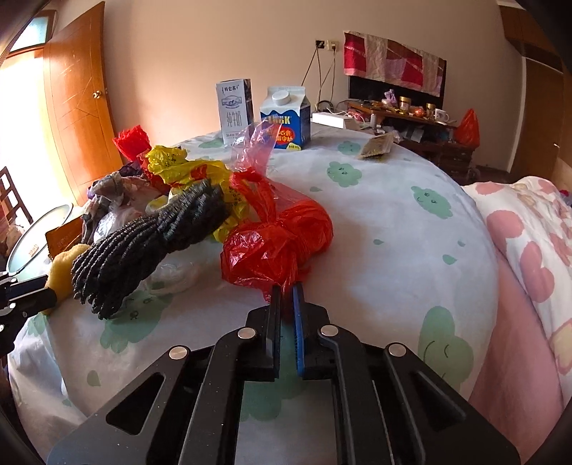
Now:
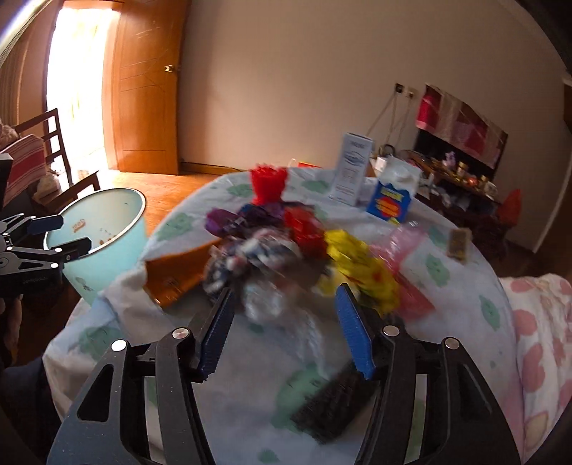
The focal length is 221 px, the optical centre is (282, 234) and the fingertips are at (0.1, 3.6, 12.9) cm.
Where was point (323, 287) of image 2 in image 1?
[156, 204]
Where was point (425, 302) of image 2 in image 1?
[308, 200]
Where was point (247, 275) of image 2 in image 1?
[101, 215]
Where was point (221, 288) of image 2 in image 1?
[86, 234]
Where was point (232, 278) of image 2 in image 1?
[90, 221]
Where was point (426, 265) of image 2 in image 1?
[327, 172]
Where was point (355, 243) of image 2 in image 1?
[167, 150]
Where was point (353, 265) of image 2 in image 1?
[164, 169]
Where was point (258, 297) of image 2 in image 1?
[100, 227]
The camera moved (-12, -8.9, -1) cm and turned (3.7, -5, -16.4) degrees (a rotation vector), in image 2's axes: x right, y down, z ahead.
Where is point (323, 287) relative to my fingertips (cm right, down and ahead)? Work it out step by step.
Same point in image 1: (156, 204)
Lens distortion: too large to triangulate
Depth ≈ 18.7 cm
Right of the camera = (x - centre x) × depth / focal length = (323 - 282) × 18.7 / 221 = 3.5 cm
Down from the camera = (y - centre y) × depth / focal length = (287 - 234) × 18.7 / 221 = 4.5 cm
Offset = (right, down, depth) - fingertips = (3.5, 4.5, 18.7) - (0.1, 3.6, 12.9) = (3.4, 0.9, 5.8) cm
Between the fingers? no
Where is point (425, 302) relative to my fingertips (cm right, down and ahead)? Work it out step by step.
Same point in image 1: (308, 200)
Lens distortion: too large to triangulate
Depth ≈ 20.3 cm
Right of the camera ≈ 16.1 cm
Down from the camera ≈ 7.7 cm
Offset = (right, down, depth) - fingertips = (16.1, 7.7, 20.3) - (0.1, 3.6, 12.9) = (16.0, 4.1, 7.4) cm
Between the fingers? no
